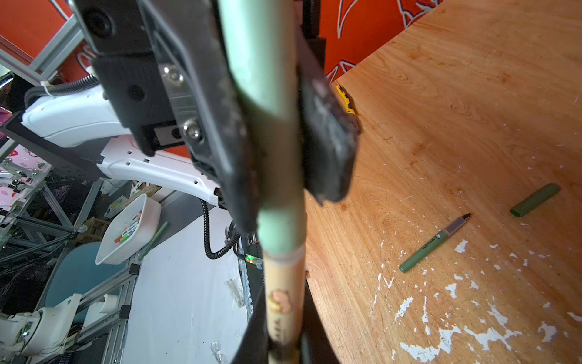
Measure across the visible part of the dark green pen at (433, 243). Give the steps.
Physical size ≈ 12.1 cm
Endpoints: (401, 271), (468, 213)
Size in the image = √((468 - 401)² + (271 - 213)²) = 89 px
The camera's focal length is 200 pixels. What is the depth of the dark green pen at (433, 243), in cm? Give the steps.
Depth = focal length × physical size / size in the image = 200 × 12.1 / 89 = 27.2 cm
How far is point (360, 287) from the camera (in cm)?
31.8
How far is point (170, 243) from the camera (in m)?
0.611
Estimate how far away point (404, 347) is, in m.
0.262
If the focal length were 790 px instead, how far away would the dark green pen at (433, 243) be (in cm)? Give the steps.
Depth = focal length × physical size / size in the image = 790 × 12.1 / 89 = 107.4 cm
